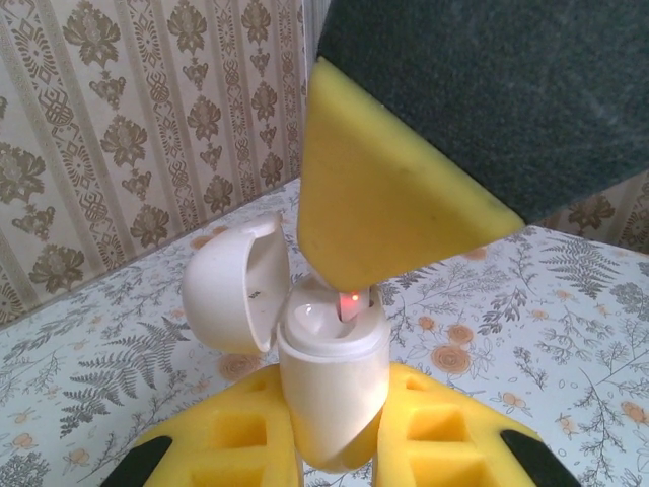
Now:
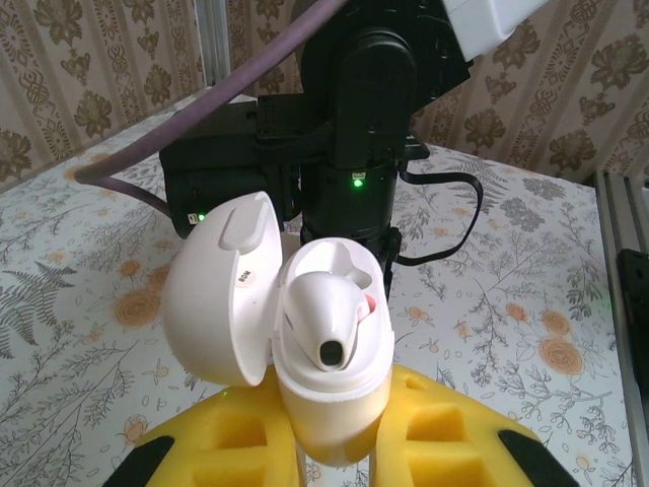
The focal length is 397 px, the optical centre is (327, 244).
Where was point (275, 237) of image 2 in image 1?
moved
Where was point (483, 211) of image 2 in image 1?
[589, 295]
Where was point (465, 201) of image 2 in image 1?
[568, 283]
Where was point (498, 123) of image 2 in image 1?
[605, 203]
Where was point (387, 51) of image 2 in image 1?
moved
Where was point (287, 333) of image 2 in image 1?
moved
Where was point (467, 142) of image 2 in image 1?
[570, 222]
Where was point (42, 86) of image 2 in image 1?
[184, 172]
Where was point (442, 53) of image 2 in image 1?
moved
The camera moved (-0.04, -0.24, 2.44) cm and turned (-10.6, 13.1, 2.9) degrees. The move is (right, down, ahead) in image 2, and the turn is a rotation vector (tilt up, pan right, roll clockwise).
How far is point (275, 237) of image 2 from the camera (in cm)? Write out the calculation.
Match in image 1: it moved, so can't triangulate
Estimated depth ≈ 7.5 cm
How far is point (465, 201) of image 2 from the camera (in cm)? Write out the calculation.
Match in image 1: (568, 283)
Lens distortion: small
Corrected for the turn = (568, 283) rotated by (10.6, -13.1, -2.9) degrees = (457, 200)
Shift in x = 457 - 465 = -8 px, too small to triangulate
Estimated depth ≈ 54.5 cm
